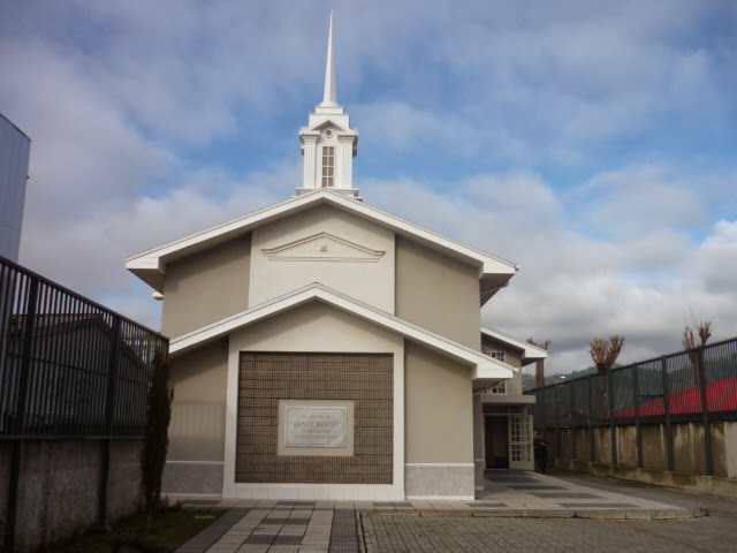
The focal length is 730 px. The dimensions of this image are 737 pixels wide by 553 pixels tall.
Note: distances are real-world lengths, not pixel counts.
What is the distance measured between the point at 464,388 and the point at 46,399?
1045cm

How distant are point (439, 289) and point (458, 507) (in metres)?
5.90

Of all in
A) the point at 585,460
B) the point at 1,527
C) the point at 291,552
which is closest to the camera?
the point at 1,527

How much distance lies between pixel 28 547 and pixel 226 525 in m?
4.51

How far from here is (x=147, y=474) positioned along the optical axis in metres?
13.2

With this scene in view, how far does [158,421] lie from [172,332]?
18.8 ft

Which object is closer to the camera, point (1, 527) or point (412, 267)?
point (1, 527)

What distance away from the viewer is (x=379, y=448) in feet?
56.6

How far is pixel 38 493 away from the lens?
927cm

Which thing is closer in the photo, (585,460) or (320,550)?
(320,550)

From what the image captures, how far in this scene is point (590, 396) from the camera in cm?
2834

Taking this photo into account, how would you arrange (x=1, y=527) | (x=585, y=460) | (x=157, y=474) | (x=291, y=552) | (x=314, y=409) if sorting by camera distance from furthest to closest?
1. (x=585, y=460)
2. (x=314, y=409)
3. (x=157, y=474)
4. (x=291, y=552)
5. (x=1, y=527)

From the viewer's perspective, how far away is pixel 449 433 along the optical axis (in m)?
17.5

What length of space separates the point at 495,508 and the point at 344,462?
3.66 meters

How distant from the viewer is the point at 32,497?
9.09m

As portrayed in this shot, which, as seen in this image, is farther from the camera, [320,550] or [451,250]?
[451,250]

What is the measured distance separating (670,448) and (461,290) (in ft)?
26.2

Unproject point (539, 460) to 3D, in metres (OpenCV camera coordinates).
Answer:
(6.65, 7.14, 28.23)

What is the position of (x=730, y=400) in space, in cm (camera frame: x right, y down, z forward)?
(880, 301, 1764)

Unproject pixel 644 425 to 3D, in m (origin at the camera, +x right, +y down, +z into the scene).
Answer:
(8.76, 4.73, 23.06)

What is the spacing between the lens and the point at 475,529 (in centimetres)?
1337

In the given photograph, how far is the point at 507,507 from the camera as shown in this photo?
627 inches

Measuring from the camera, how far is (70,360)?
34.3 feet
